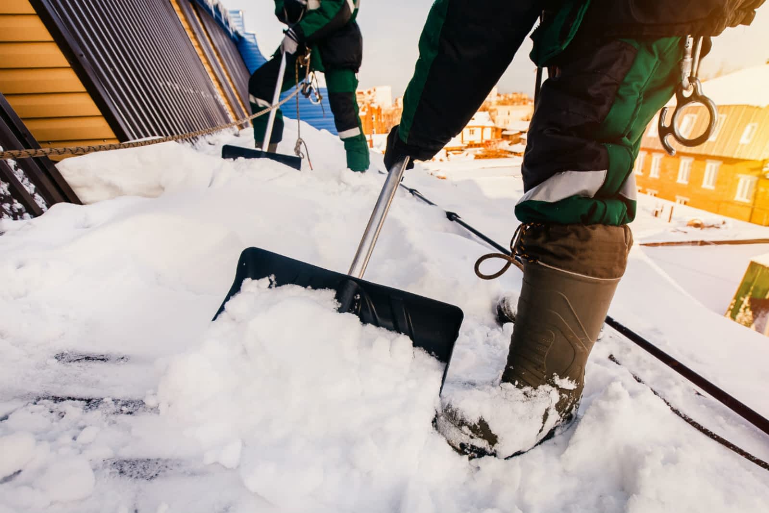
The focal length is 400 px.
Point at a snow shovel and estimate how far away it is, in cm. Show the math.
Position in the image: (359, 292)
Edges: (248, 247), (461, 321)
Span in the image = √((461 - 248)² + (321 - 247)²) = 225 px
Physical span ≈ 48.6 cm
Depth = focal length · physical span / span in the image = 400 · 48.6 / 225 = 86.4 cm
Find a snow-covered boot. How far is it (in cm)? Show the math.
Position in the image: (544, 338)
Edges: (487, 453), (600, 227)
Span in the image = √((600 - 487)² + (453 - 227)²) = 253 px
Physical span ≈ 45.3 cm
Depth = focal length · physical span / span in the image = 400 · 45.3 / 253 = 71.6 cm
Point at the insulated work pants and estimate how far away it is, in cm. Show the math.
Position in the image: (595, 130)
Edges: (549, 222), (638, 41)
Span in the image = √((638 - 549)² + (222 - 41)²) = 202 px
Physical span ≈ 33.4 cm
Depth = focal length · physical span / span in the image = 400 · 33.4 / 202 = 66.1 cm
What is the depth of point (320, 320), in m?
0.815
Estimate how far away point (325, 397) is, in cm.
71.6
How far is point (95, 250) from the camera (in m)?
1.068
